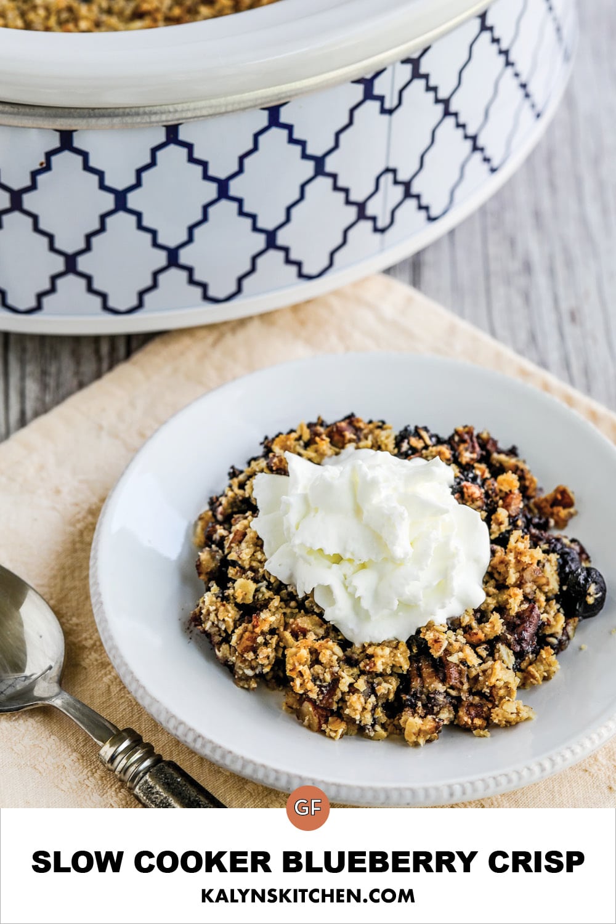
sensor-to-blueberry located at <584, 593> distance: 42.2 cm
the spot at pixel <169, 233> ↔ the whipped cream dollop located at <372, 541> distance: 12.8 cm
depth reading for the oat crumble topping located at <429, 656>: 40.6 cm
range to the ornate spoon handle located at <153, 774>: 40.4 cm
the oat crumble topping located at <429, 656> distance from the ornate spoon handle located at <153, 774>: 8.1 cm
